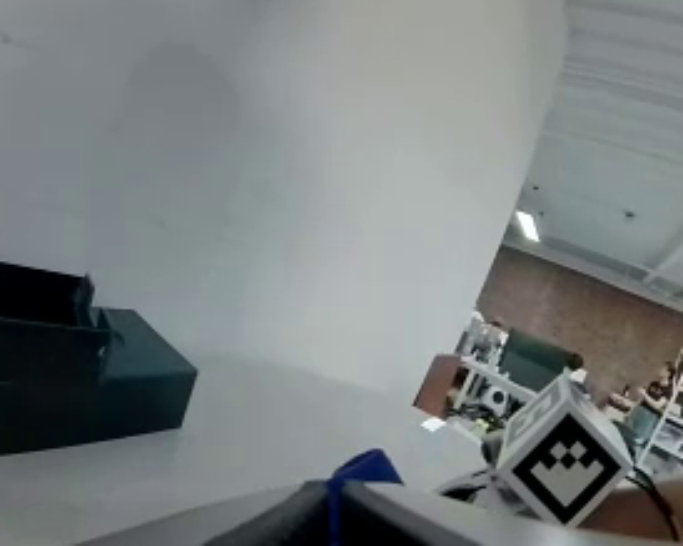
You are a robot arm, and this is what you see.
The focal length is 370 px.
1. What's the range from the camera to the point at <128, 365>, in m? Digits only.
0.30
2. Which is farther out, the point at <626, 302> or the point at <190, 148>?
point at <626, 302>
3. How far does the point at <636, 43> lie from the point of view of this shot, in m? Digits only.
1.57
4. Distance from the point at <462, 190> to the point at <128, 365>, in m? Digits only.
1.12
